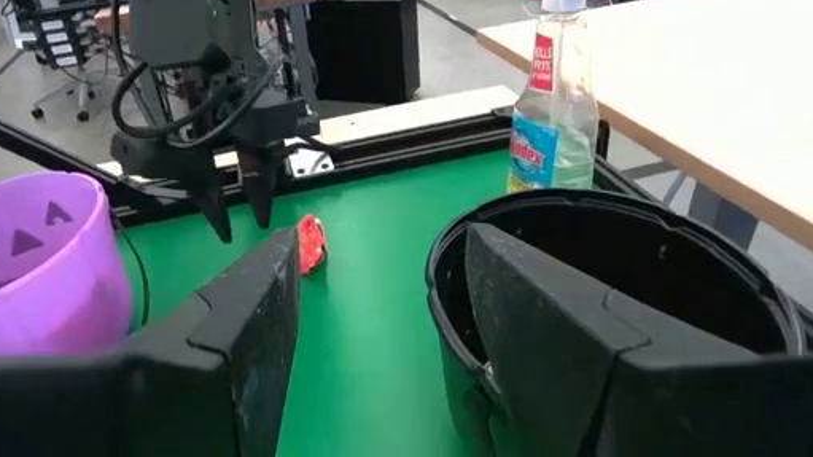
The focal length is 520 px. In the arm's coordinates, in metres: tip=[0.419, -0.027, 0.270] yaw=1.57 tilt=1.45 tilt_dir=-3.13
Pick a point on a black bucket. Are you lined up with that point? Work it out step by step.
Black bucket: pixel (670, 265)
Where the gripper would land if lowered vertically: below the picture
Gap right in the picture ≈ 0.183 m
Gap up in the picture ≈ 0.170 m
Picture right, in the arm's axes = (cos(yaw), sin(yaw)) = (cos(1.57), sin(1.57)) = (0.001, 1.000)
Picture up, in the arm's axes = (-sin(yaw), cos(yaw)) = (-1.000, 0.001)
Move = gap right × picture right + gap up × picture up = 0.183 × (0.001, 1.000) + 0.170 × (-1.000, 0.001) = (-0.170, 0.183) m
Target = tip + move = (0.419, -0.027) + (-0.170, 0.183) = (0.249, 0.156) m
Length of the move = √((-0.170)² + 0.183²) = 0.250 m
Lined up (within 0.02 m)? 0.250 ≥ 0.02, so no
